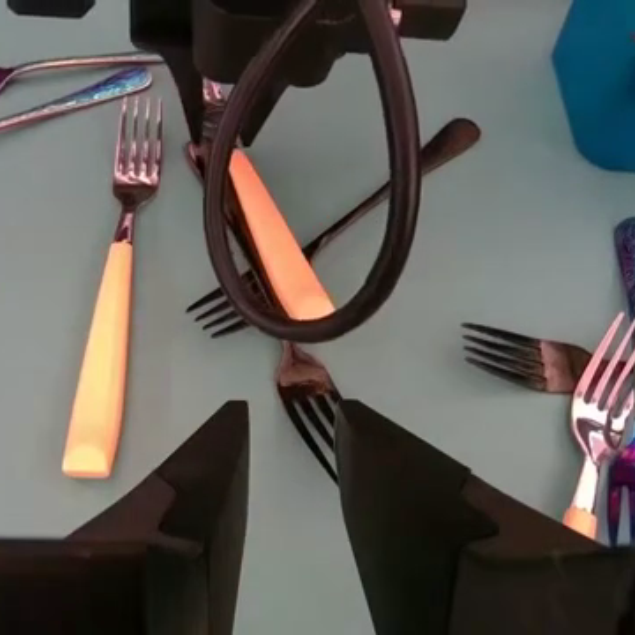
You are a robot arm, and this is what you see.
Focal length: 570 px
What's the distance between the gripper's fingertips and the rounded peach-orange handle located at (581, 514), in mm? 172
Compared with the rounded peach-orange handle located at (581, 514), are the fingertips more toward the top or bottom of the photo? Top
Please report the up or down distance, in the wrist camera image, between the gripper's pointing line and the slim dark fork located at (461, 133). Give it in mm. up by 47
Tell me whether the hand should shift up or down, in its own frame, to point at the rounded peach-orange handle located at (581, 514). down
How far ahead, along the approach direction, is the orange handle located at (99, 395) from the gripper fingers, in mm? 111
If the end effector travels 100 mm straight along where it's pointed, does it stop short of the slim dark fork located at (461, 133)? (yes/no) Yes
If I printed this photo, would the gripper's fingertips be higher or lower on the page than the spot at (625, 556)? Higher
